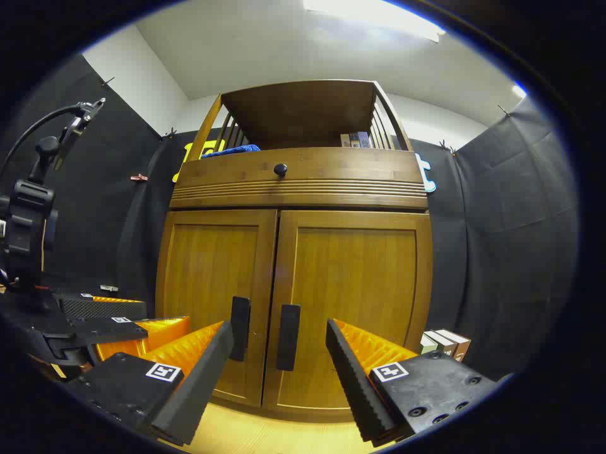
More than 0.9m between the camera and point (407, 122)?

Yep.

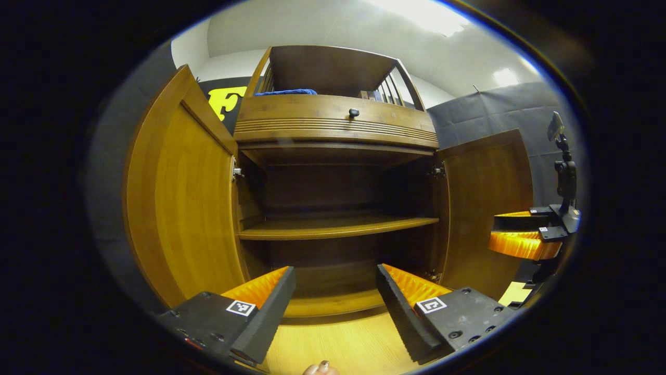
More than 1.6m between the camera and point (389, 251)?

Nope.

